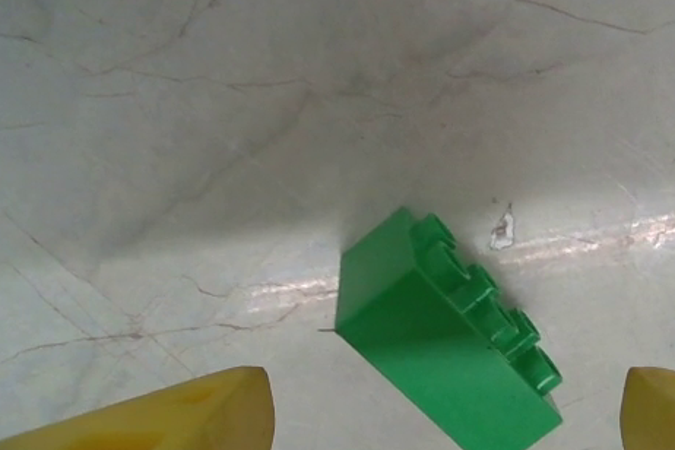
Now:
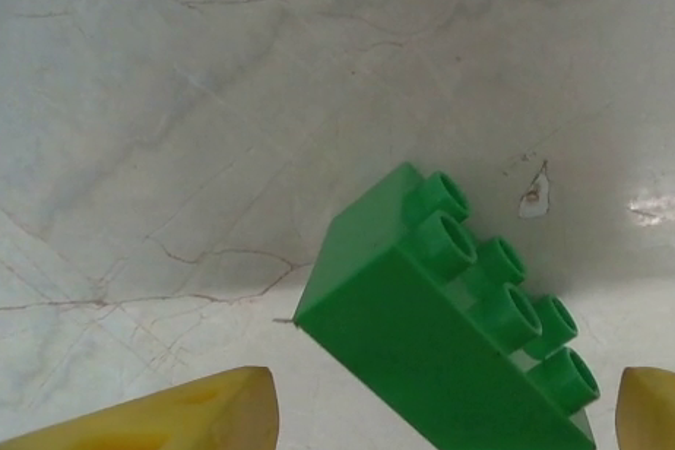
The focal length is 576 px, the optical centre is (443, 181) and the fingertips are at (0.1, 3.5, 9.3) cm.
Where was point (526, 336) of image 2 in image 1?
[510, 335]
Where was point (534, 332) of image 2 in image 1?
[515, 332]
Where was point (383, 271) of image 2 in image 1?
[405, 286]
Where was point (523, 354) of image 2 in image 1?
[507, 349]
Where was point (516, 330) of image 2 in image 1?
[502, 331]
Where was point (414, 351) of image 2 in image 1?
[427, 349]
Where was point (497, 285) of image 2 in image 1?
[485, 297]
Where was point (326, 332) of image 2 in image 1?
[360, 339]
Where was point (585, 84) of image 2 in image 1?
[539, 143]
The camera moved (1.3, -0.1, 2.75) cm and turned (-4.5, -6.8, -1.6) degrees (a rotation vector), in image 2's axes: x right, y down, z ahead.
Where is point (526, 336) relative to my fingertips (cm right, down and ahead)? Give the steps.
Same point in image 1: (510, 335)
Lens distortion: small
Corrected for the turn = (510, 335) rotated by (4.5, 6.8, 1.6) degrees = (575, 293)
Parallax in x = 575 − 526 = 49 px
Pixels from centre = 575 − 443 = 132 px
Depth = (focal length × move right − pixels from centre × move ahead) / parallax = (576 × 1.3 − 132 × 2.75) / 49 = (748.8 − 363) / 49 = 385.8 / 49 = 7.9 cm
Right of the camera = (x − centre x) × depth / focal length = (526 − 443) × 7.9 / 576 = 1.1 cm
Down from the camera = (y − centre y) × depth / focal length = (336 − 181) × 7.9 / 576 = 2.1 cm
Offset = (right, down, depth) − fingertips = (1.1, 2.1, 7.9) − (0.1, 3.5, 9.3) = (1.0, -1.4, -1.4) cm
Would the fingertips close on that exact spot? no
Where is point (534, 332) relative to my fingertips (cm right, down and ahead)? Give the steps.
Same point in image 1: (515, 332)
Lens distortion: small
Corrected for the turn = (515, 332) rotated by (4.5, 6.8, 1.6) degrees = (580, 290)
Parallax in x = 580 − 534 = 46 px
Pixels from centre = 580 − 443 = 137 px
Depth = (focal length × move right − pixels from centre × move ahead) / parallax = (576 × 1.3 − 137 × 2.75) / 46 = (748.8 − 376.75) / 46 = 372.05 / 46 = 8.1 cm
Right of the camera = (x − centre x) × depth / focal length = (534 − 443) × 8.1 / 576 = 1.3 cm
Down from the camera = (y − centre y) × depth / focal length = (332 − 181) × 8.1 / 576 = 2.1 cm
Offset = (right, down, depth) − fingertips = (1.3, 2.1, 8.1) − (0.1, 3.5, 9.3) = (1.2, -1.4, -1.2) cm
Would the fingertips close on that exact spot? maybe
